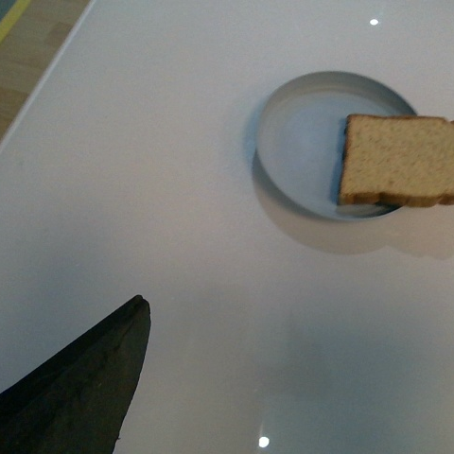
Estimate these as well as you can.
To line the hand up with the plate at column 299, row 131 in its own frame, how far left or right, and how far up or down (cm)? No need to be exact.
right 3 centimeters, then down 5 centimeters

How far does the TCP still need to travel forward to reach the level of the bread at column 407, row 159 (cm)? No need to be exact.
29 centimeters

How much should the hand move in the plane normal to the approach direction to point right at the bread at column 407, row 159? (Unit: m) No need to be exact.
right 0.13 meters, then down 0.06 meters

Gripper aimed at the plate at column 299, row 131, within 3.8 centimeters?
no

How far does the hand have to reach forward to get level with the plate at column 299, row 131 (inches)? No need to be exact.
14 inches

